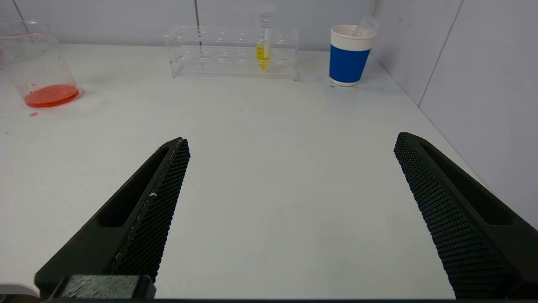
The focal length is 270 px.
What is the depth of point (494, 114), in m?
0.303
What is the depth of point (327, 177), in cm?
31.4
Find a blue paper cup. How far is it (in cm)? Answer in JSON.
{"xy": [350, 46], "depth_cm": 45.3}
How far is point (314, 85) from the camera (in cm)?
50.6
